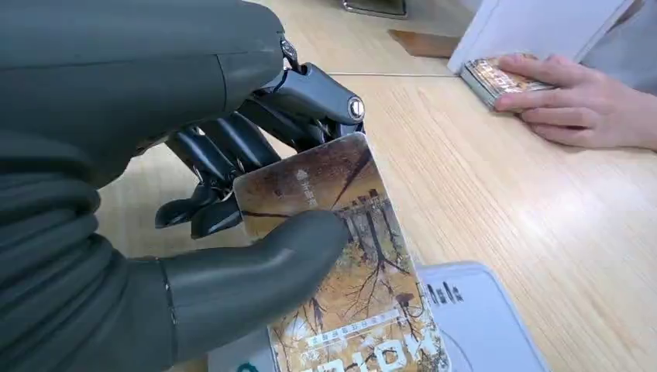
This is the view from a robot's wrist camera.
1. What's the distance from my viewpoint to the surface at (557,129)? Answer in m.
Around 0.257m
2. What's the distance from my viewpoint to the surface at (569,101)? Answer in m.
Around 0.254m
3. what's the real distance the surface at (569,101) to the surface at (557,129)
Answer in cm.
Around 2.2cm
